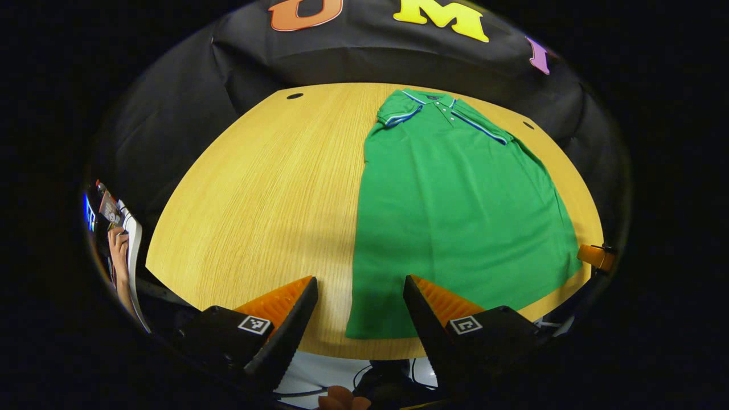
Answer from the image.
<question>Nearer to camera: the shirt at (x=455, y=211), or the counter at (x=256, y=188)?</question>
<answer>the shirt</answer>
<question>Give the depth of the surface at (x=298, y=203) relative to the camera. (Unit: cm)</question>
<answer>about 19.7 centimeters</answer>
<question>what's the real distance the counter at (x=256, y=188) to the shirt at (x=455, y=211)
(Unit: cm)</question>
<answer>about 24.9 centimeters</answer>
<question>Is the surface at (x=425, y=288) at less than 7 centimeters from the camera? Yes or no?</question>
<answer>no</answer>
<question>Estimate the true distance between the surface at (x=369, y=315) and the surface at (x=298, y=203). (Unit: cm)</question>
<answer>about 15.0 centimeters</answer>
<question>How far is the surface at (x=275, y=147) away from the surface at (x=425, y=288) (cm)?</question>
<answer>about 30.4 centimeters</answer>
